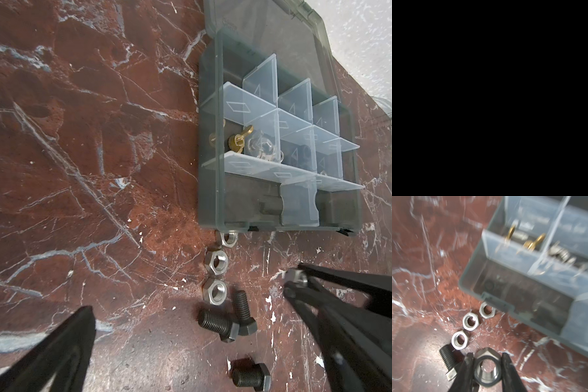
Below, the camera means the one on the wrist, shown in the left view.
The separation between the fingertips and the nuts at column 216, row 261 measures 15.7 cm.
